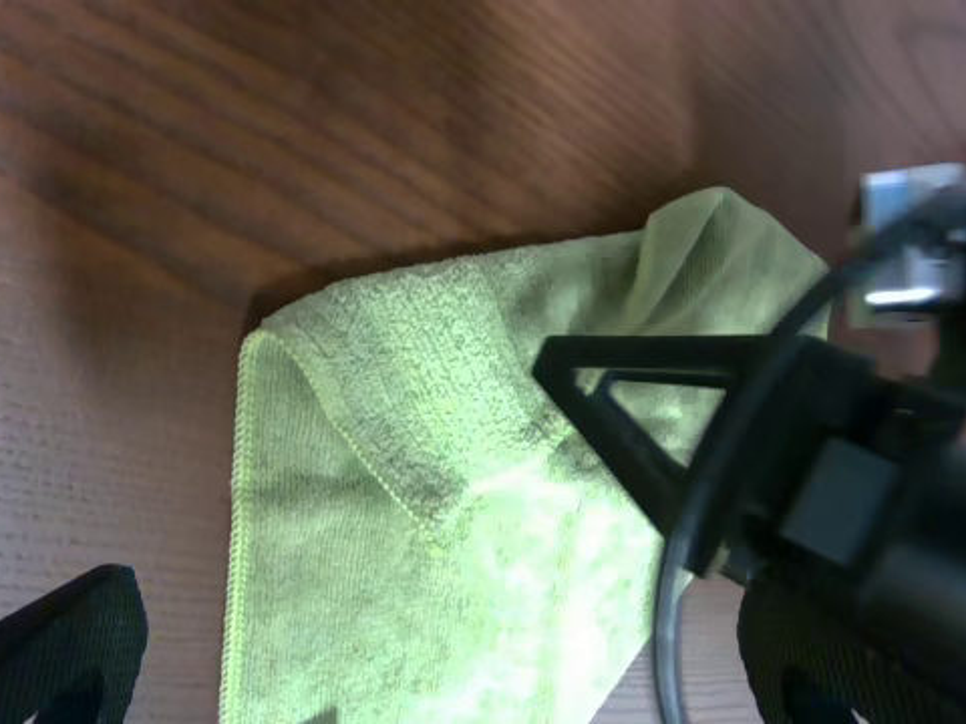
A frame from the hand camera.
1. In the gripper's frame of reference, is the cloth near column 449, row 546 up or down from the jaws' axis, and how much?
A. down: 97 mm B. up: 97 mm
A
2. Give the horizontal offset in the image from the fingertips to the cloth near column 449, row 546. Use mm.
right: 8 mm
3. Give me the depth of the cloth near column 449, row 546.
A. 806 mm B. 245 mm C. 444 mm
B
